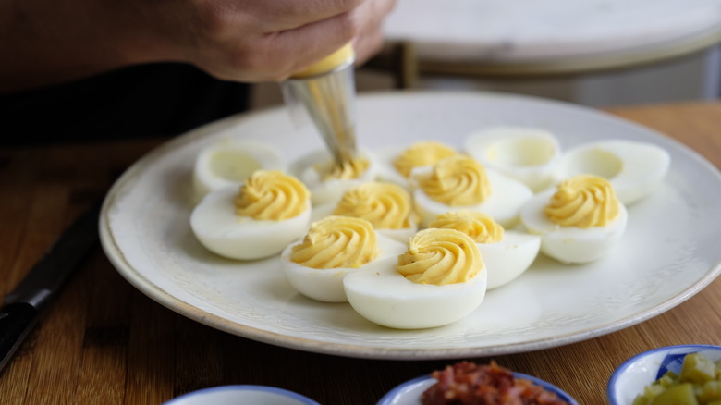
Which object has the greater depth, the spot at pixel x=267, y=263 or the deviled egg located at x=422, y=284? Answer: the spot at pixel x=267, y=263
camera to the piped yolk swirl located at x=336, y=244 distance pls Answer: 47.3 centimeters
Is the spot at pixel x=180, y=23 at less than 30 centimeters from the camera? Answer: no
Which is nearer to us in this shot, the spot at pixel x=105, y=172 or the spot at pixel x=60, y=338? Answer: the spot at pixel x=60, y=338
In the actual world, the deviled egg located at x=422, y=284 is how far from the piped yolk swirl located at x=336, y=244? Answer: 4.5 centimeters
